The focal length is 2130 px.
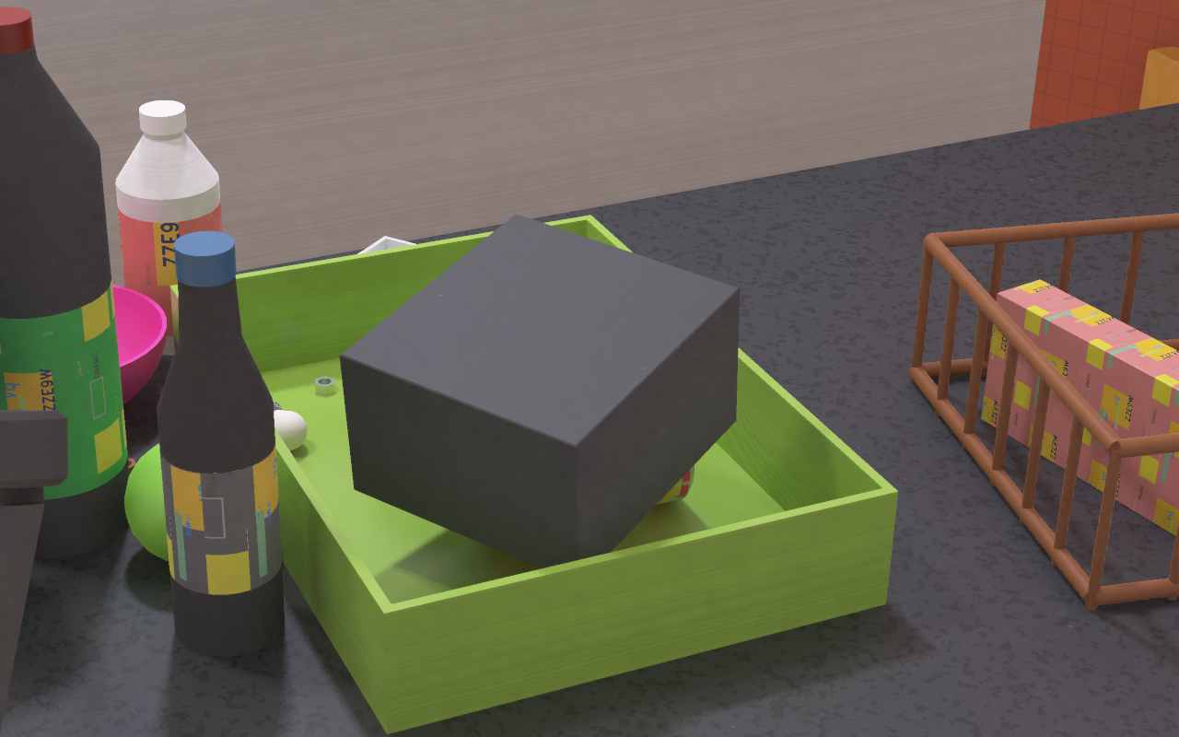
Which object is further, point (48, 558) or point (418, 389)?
point (48, 558)

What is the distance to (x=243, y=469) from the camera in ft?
3.60

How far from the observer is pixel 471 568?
4.008ft

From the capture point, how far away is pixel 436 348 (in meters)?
1.15

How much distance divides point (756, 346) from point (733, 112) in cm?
58.8

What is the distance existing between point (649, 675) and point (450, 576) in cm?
14.2

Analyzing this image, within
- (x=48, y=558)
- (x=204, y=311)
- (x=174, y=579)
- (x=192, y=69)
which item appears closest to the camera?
(x=204, y=311)

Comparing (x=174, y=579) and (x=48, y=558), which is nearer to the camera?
(x=174, y=579)

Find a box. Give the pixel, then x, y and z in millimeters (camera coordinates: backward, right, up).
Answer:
(542, 391), at (-1118, -24, -12)

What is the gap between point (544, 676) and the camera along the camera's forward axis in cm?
111.9

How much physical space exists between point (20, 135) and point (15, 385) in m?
0.14

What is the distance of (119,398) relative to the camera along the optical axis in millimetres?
1222

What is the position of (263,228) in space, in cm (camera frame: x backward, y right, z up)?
(-185.0, -28.3, 12.2)

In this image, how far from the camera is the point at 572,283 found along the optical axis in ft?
3.94

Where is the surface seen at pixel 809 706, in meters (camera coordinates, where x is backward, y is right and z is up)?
(-1.120, 0.116, -0.178)

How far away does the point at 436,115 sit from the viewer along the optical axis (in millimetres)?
1878

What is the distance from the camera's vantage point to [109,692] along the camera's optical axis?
1116 millimetres

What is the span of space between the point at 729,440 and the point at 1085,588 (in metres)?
0.25
